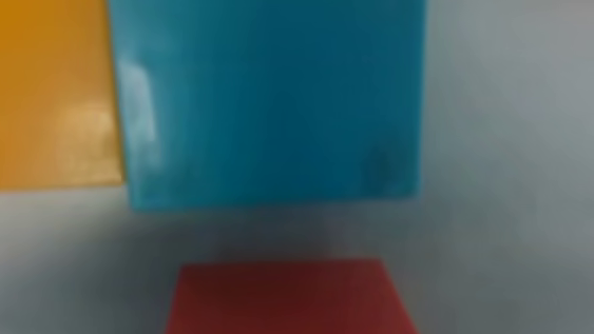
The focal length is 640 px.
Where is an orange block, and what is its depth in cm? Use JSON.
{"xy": [18, 98], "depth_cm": 10.0}
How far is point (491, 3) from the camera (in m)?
0.12
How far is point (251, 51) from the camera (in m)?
0.09
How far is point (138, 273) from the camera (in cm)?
13.0
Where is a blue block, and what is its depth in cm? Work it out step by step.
Pixel: (269, 85)
Edges: (118, 91), (421, 91)
Span in the image = 421 - 118 = 303 px
Real span ~ 4.3 cm
Depth = focal length * real span / span in the image = 640 * 4.3 / 303 = 9.1 cm
